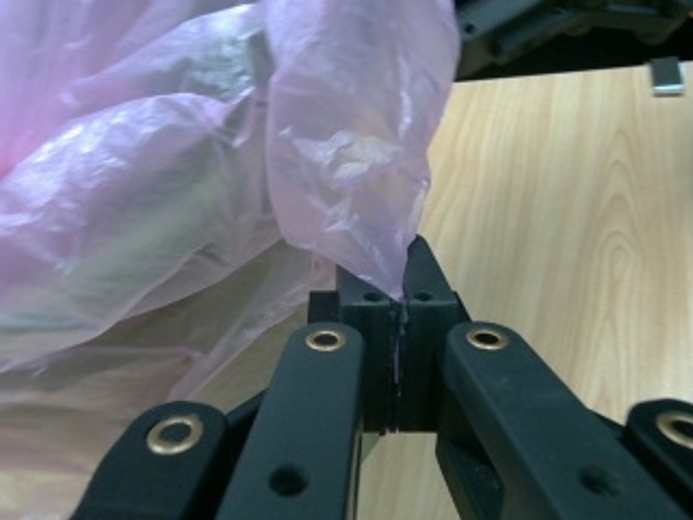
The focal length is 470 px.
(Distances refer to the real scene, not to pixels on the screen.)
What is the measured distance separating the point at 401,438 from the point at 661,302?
0.551ft

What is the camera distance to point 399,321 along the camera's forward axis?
8.6 centimetres

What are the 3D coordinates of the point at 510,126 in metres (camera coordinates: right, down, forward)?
(0.147, -0.120, 0.424)

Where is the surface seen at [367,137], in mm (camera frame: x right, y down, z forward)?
(4, -27, 103)

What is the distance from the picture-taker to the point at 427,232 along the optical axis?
361 mm

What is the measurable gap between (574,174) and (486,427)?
348mm

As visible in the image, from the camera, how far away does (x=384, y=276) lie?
0.095m

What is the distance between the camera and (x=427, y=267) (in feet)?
0.318

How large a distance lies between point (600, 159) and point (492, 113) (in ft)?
0.387

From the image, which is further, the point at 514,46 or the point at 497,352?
the point at 514,46

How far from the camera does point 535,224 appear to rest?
1.104ft

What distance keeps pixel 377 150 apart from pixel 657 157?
336mm

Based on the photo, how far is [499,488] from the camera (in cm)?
6.7

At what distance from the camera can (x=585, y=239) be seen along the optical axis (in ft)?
1.033

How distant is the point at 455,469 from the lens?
2.94 inches

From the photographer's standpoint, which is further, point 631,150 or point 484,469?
point 631,150

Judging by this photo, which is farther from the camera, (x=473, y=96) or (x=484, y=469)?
(x=473, y=96)

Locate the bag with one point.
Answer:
(98, 217)
